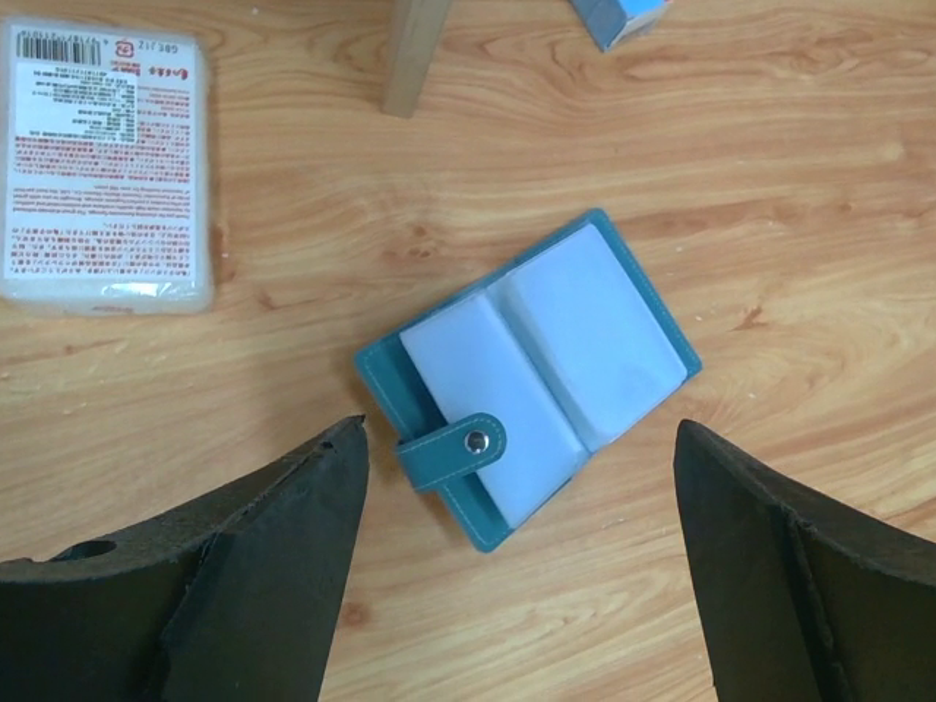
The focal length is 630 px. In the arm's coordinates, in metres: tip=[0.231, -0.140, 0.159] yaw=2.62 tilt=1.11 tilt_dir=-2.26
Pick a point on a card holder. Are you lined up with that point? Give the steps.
Card holder: at (448, 449)
Going straight down, the gripper lands at: (432, 451)
Gap right in the picture ≈ 0.006 m
Gap up in the picture ≈ 0.001 m
Picture right, in the arm's axes = (cos(yaw), sin(yaw)) = (cos(2.62), sin(2.62)) = (-0.867, 0.498)
Picture up, in the arm's axes = (-sin(yaw), cos(yaw)) = (-0.498, -0.867)
Move = gap right · picture right + gap up · picture up = 0.006 · (-0.867, 0.498) + 0.001 · (-0.498, -0.867) = (-0.006, 0.002) m
New position = tip + move = (0.231, -0.140) + (-0.006, 0.002) = (0.225, -0.138) m
Distance to move = √((-0.006)² + 0.002²) = 0.006 m
Lined up (within 0.02 m)? 0.006 < 0.02, so yes
